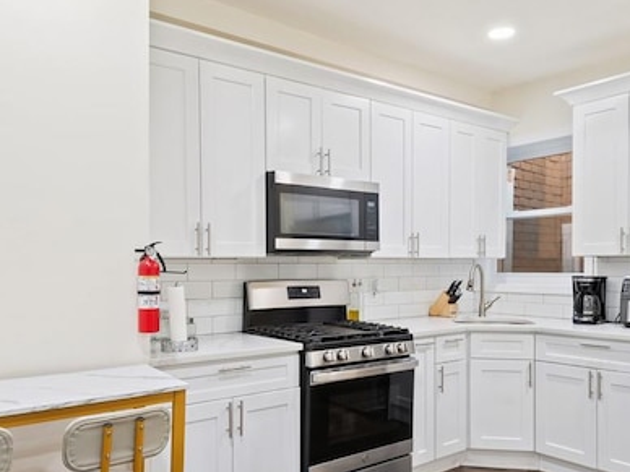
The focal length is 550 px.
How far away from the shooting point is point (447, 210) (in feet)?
13.1

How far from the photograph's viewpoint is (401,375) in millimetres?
3097

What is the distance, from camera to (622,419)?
10.2 ft

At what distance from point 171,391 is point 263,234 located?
1.27 metres

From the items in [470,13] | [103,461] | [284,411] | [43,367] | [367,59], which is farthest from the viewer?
[367,59]

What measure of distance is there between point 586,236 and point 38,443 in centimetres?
340

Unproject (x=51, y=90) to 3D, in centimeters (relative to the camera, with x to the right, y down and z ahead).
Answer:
(-102, -56, 213)

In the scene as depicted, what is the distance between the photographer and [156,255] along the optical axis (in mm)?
2420

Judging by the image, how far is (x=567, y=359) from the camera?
3367 mm

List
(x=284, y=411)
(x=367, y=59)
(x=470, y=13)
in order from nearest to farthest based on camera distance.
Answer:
(x=284, y=411)
(x=470, y=13)
(x=367, y=59)

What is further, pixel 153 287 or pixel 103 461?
pixel 153 287

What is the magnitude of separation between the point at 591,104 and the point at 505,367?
1827mm

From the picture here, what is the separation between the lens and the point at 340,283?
3.59 m

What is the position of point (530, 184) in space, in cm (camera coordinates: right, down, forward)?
(173, -41, 445)

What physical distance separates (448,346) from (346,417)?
98cm

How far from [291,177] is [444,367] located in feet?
5.09

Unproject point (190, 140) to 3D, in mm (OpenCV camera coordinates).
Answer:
(-627, -480, 2790)

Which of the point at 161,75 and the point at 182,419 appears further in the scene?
the point at 161,75

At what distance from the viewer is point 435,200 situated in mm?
3914

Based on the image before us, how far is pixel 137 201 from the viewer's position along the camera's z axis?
2300 millimetres

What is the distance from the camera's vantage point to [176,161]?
2.74m

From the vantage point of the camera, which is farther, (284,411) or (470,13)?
(470,13)

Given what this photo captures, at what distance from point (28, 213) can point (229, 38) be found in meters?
1.68
